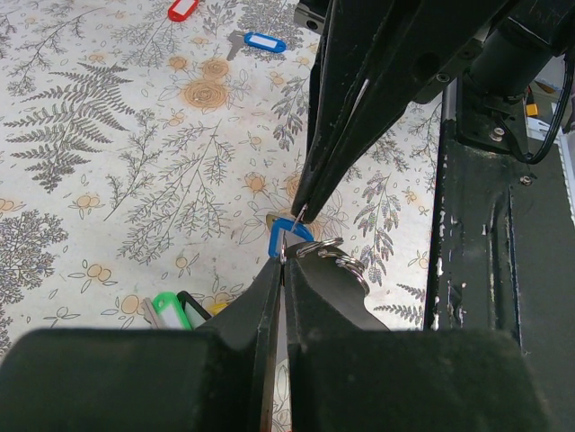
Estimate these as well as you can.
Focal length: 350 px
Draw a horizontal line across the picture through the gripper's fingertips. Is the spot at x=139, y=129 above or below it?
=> Above.
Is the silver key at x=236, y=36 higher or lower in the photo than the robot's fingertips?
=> Higher.
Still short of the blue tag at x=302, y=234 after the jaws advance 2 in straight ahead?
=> No.
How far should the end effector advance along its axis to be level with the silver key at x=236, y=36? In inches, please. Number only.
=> 13.1
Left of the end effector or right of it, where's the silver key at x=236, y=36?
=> left
